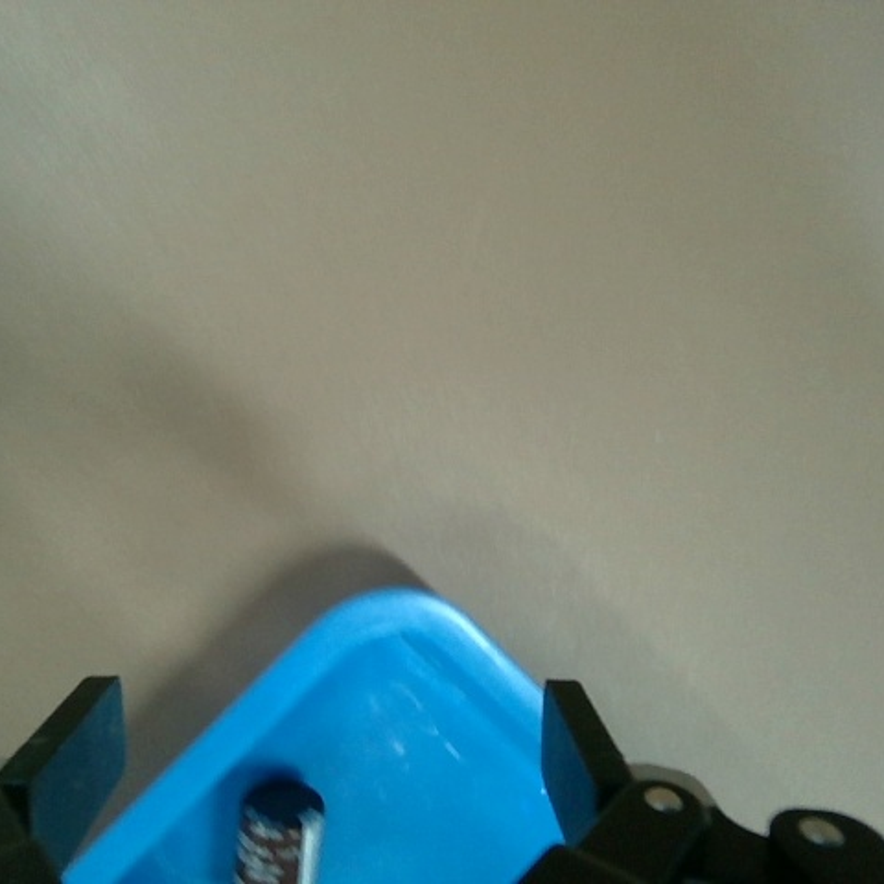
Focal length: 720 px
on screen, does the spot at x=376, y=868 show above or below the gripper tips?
below
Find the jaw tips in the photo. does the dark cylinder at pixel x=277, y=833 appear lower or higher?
lower
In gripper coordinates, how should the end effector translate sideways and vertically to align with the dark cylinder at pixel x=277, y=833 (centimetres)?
2.2 centimetres to the left, 6.4 centimetres down
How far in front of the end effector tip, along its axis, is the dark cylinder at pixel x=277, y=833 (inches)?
2.2 inches
